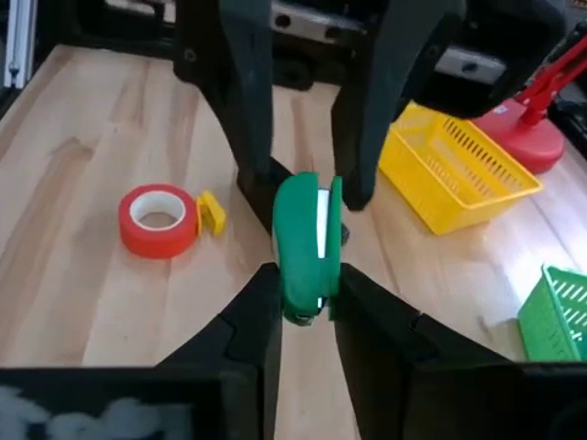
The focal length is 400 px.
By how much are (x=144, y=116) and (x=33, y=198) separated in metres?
0.150

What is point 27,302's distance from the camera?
26.4cm

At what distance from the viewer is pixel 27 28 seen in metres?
0.418

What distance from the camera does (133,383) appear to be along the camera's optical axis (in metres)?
0.035

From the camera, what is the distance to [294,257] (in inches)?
3.79

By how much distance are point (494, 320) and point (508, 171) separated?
0.539 feet

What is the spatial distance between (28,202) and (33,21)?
242mm

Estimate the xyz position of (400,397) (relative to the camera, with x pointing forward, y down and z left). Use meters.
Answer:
(0.064, 0.028, -0.017)

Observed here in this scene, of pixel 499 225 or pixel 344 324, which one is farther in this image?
pixel 499 225

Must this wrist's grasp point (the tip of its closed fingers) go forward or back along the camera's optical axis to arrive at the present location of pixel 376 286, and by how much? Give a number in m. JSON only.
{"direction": "back", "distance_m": 0.019}

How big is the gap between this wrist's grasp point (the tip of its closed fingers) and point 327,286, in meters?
0.016

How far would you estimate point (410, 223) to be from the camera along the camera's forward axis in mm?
402

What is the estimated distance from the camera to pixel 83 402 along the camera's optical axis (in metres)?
0.035

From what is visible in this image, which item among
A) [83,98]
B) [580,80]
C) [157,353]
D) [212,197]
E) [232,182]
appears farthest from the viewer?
[580,80]

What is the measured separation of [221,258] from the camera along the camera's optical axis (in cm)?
32.5

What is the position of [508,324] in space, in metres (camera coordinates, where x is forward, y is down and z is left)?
(0.344, 0.089, -0.181)

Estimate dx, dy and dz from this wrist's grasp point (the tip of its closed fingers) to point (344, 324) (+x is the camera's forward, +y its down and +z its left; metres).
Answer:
(-0.018, 0.005, -0.006)

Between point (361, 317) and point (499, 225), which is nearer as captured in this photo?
point (361, 317)

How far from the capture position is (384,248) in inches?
14.62

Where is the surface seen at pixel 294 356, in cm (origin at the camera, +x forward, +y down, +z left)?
(28.3, 9.7, 0.0)

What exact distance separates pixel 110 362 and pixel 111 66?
37.4 centimetres

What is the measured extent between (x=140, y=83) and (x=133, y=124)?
0.082 metres

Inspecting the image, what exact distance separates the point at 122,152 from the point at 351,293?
0.355m

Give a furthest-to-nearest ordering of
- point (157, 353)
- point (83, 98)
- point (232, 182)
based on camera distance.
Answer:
point (83, 98)
point (232, 182)
point (157, 353)

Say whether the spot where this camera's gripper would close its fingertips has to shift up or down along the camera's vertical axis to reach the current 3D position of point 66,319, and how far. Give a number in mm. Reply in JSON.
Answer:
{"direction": "down", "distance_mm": 49}

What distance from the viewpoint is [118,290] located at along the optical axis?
0.286 m
